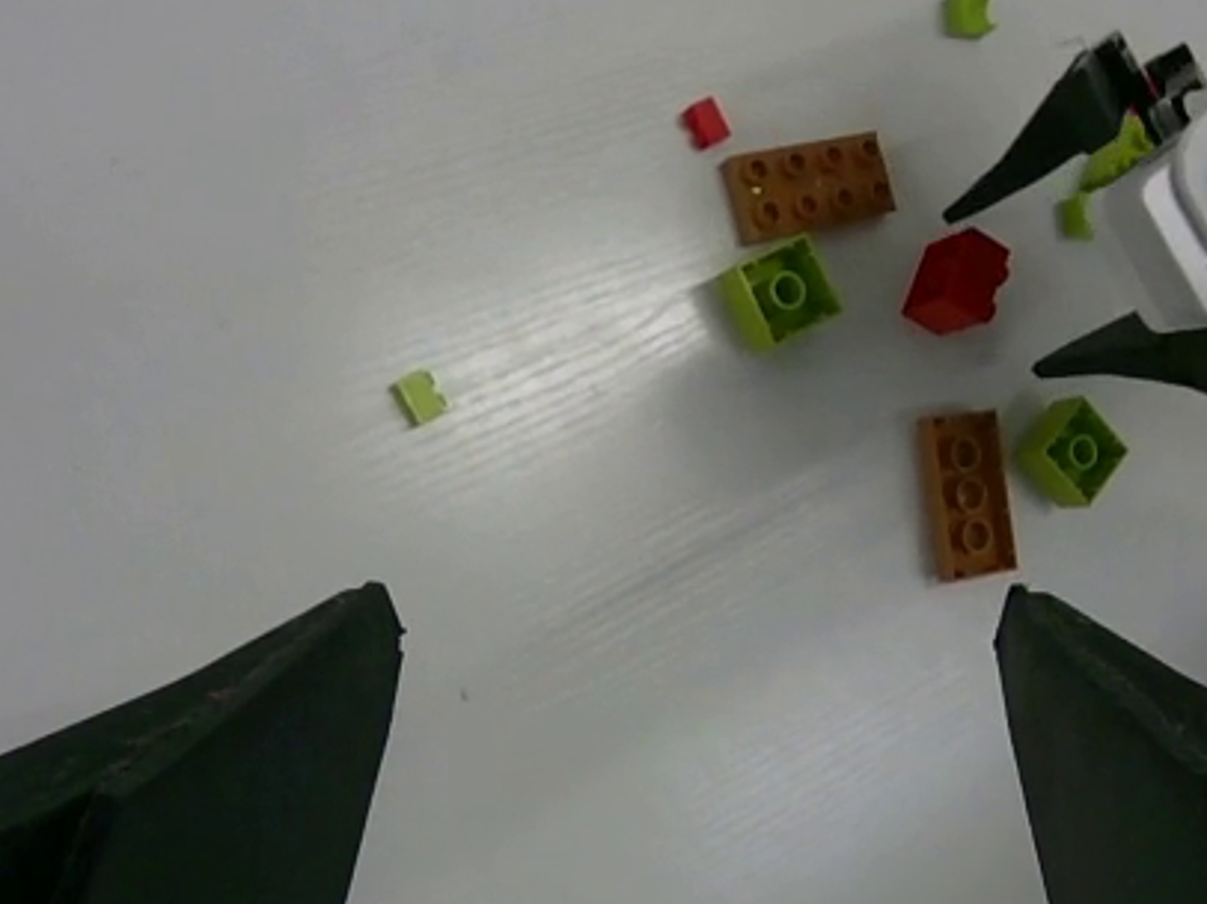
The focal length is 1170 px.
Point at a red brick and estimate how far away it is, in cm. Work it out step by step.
Location: (961, 283)
Edge pixels: (939, 335), (976, 231)
Size in the image = sqrt((976 - 939)^2 + (335 - 231)^2) = 110 px
Physical size: about 4.1 cm
Distance = focal length * physical size / size in the image = 1170 * 4.1 / 110 = 43.6 cm
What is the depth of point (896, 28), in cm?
46.1
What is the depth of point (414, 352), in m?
0.380
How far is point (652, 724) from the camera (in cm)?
40.6
